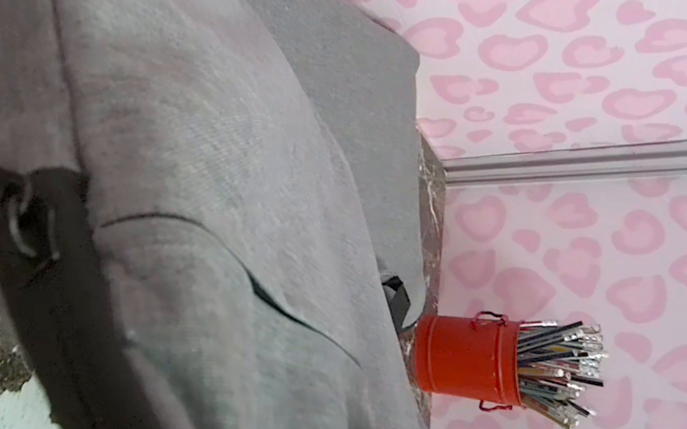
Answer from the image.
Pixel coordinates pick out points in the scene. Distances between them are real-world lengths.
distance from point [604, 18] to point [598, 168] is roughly 27.0 cm
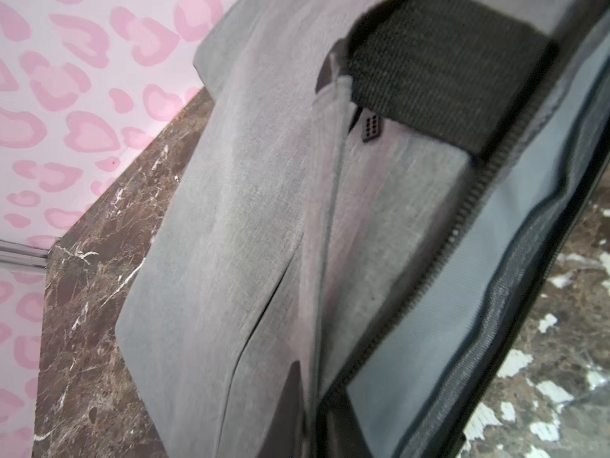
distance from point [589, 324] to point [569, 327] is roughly 0.9 cm
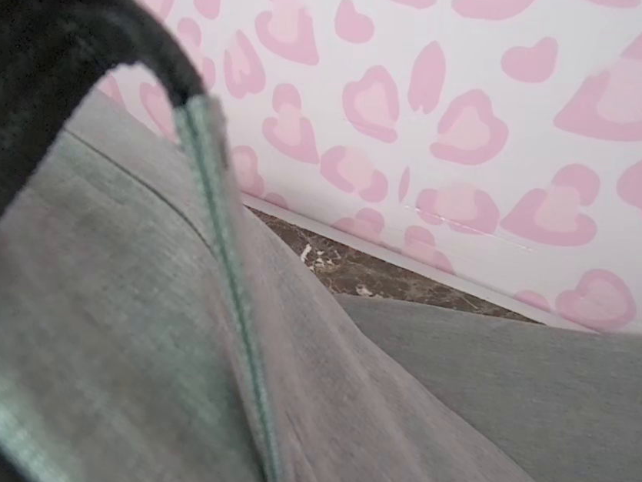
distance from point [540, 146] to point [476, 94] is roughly 6.4 cm
